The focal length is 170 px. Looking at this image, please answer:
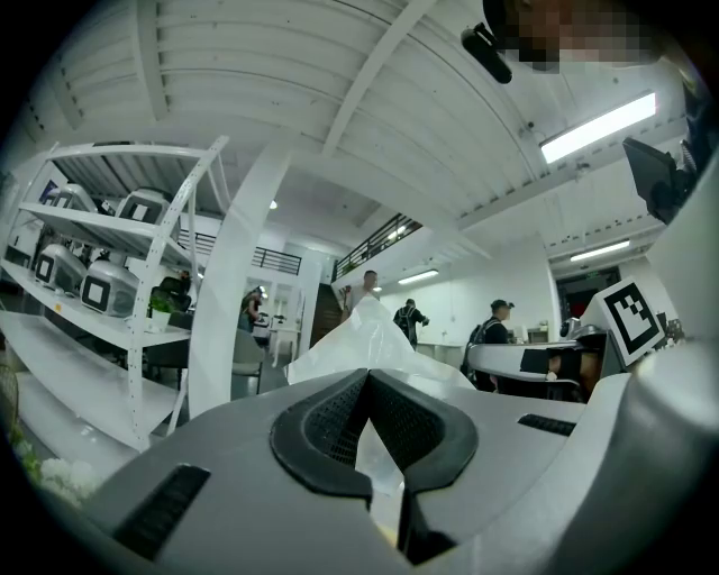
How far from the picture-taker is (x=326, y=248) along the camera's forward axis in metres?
7.129

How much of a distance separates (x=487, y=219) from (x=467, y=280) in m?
1.632

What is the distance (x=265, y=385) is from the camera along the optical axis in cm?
183.1

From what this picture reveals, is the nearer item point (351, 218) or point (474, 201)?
point (474, 201)

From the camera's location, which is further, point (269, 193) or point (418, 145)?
point (418, 145)

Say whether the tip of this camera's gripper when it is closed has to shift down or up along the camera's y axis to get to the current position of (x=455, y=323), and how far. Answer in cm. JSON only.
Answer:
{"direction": "down", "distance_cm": 73.0}

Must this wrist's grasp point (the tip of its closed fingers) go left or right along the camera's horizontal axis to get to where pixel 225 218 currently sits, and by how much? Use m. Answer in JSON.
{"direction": "left", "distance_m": 0.895}

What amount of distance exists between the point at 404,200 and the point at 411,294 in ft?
10.020

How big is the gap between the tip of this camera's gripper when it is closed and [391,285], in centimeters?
521.2

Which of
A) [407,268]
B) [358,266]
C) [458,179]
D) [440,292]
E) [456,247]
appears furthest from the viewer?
[358,266]

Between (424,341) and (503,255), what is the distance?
2.506m

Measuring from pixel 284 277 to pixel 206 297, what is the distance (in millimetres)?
5568

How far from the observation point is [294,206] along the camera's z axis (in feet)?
18.398

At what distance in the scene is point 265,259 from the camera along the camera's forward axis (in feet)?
18.941

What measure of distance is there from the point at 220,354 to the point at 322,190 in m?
5.625

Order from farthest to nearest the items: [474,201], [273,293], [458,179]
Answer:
[273,293], [474,201], [458,179]

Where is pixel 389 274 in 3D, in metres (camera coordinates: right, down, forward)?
(0.662, -0.318, 4.515)

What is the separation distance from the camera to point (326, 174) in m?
1.448

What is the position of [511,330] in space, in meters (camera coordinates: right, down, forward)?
(2.468, 0.747, 2.280)

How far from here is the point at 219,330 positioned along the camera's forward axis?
80.8cm

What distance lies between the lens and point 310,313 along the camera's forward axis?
2.981m

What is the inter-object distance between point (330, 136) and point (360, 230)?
6.082 meters

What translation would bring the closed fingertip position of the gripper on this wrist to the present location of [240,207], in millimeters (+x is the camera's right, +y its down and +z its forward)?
(-837, -586, 821)

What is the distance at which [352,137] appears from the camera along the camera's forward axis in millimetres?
1274

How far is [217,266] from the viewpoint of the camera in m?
0.816

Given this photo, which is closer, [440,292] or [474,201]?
[474,201]

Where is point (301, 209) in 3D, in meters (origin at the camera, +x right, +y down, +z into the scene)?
(-2.357, -2.888, 5.825)
